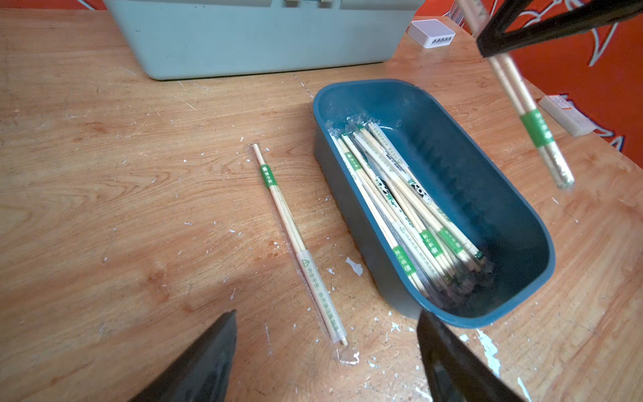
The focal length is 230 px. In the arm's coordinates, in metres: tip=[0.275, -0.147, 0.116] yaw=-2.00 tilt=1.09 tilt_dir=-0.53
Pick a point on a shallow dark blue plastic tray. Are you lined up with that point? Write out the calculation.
Shallow dark blue plastic tray: at (472, 190)
Where the gripper would land if lowered straight down: (299, 341)
Error right in the picture ≈ 0.186 m
Error up in the picture ≈ 0.138 m
Picture right, in the arm's axes = (cos(yaw), sin(yaw)) = (cos(-2.00), sin(-2.00)) = (-0.416, -0.909)
Picture up, in the arm's axes = (-sin(yaw), cos(yaw)) = (0.909, -0.416)
Move = error right * picture right + error up * picture up = 0.186 * (-0.416, -0.909) + 0.138 * (0.909, -0.416) = (0.048, -0.226) m
Goal = tip + move = (0.275, -0.147) + (0.048, -0.226) = (0.323, -0.373) m
Length of the move = sqrt(0.048^2 + (-0.226)^2) = 0.231 m
Lined up (within 0.02 m)? 0.231 >= 0.02, so no
